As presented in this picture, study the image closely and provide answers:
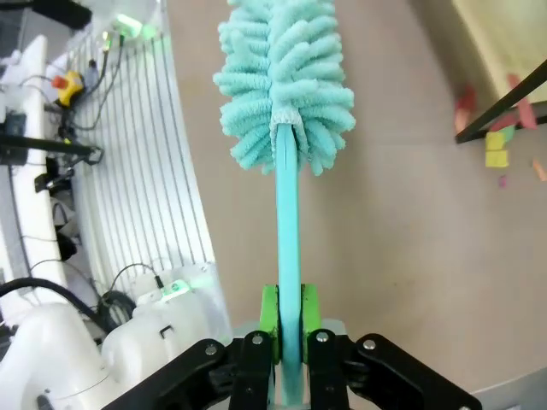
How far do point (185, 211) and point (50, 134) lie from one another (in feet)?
1.836

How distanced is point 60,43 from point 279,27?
270.3 centimetres

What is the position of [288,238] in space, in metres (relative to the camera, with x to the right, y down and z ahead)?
(0.007, 0.011, 0.126)

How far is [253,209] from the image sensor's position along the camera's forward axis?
0.456 m

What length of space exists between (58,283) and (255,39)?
0.845 m

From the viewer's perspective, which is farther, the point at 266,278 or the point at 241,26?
the point at 266,278

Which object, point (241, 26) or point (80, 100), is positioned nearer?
point (241, 26)

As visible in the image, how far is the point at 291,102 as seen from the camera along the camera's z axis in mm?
124

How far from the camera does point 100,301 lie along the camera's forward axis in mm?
738

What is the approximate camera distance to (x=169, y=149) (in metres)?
0.660

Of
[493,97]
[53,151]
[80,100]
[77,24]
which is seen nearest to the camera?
[493,97]

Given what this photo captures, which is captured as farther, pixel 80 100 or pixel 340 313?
pixel 80 100

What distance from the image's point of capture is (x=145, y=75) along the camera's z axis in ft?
2.218

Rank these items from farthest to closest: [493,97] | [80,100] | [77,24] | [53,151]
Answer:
[77,24], [80,100], [53,151], [493,97]

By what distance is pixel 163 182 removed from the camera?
66.7cm

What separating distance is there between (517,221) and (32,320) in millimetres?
682

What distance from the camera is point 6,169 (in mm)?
737

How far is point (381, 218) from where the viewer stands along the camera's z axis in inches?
15.80

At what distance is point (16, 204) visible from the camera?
0.731 metres

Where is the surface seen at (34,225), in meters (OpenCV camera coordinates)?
(-0.682, 0.039, 0.700)

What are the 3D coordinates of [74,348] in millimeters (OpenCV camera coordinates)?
(-266, 183, 328)

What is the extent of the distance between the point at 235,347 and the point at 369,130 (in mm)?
369

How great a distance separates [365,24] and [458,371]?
1.801 ft
